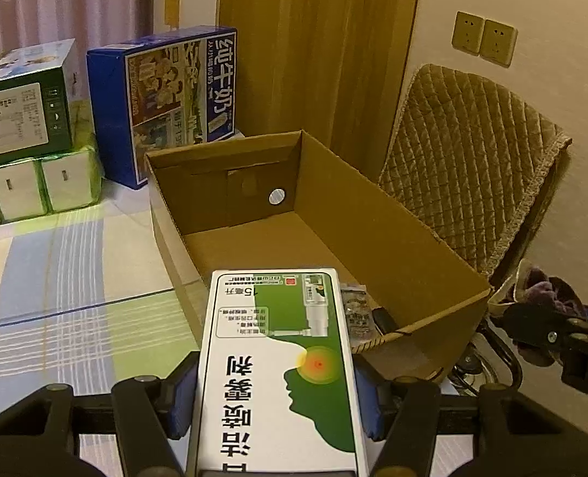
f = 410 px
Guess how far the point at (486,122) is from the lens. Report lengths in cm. Depth: 74.5 centimeters.
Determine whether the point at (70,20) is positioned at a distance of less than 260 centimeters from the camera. yes
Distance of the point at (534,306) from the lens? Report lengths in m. 0.180 meters, roughly.
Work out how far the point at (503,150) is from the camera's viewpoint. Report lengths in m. Depth: 0.716 meters.
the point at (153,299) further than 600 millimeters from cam no
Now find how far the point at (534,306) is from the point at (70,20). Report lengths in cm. That's roughly 158.8 centimeters.
